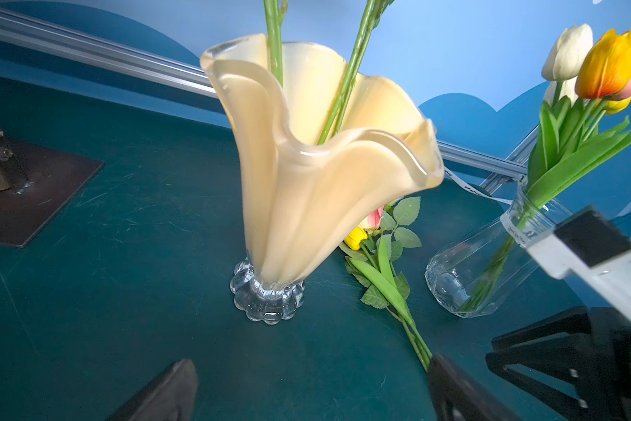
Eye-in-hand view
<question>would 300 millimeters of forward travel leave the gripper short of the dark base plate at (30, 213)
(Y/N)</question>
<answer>N</answer>
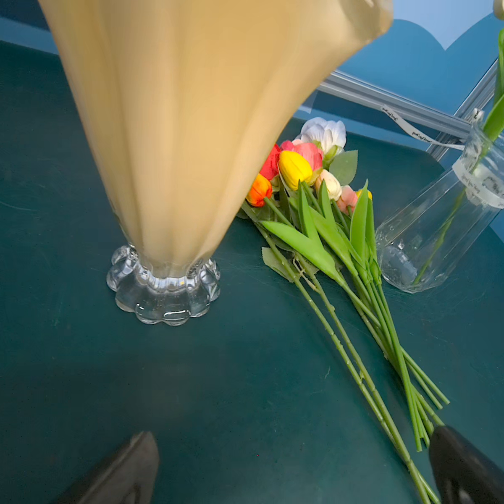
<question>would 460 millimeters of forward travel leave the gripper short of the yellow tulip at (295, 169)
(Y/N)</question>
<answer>N</answer>
